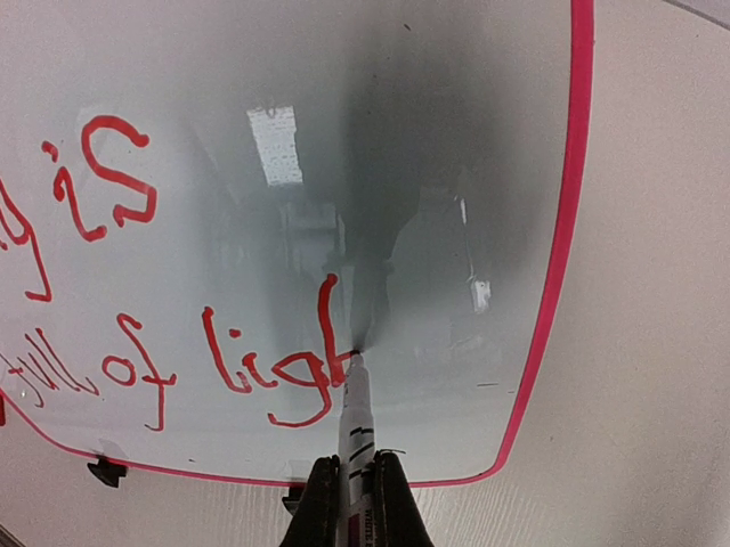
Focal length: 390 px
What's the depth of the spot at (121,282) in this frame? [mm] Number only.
129
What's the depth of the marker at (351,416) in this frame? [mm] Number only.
108
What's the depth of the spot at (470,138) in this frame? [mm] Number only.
94
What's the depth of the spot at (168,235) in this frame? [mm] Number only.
116
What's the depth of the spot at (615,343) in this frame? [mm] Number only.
225
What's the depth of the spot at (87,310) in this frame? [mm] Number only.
140
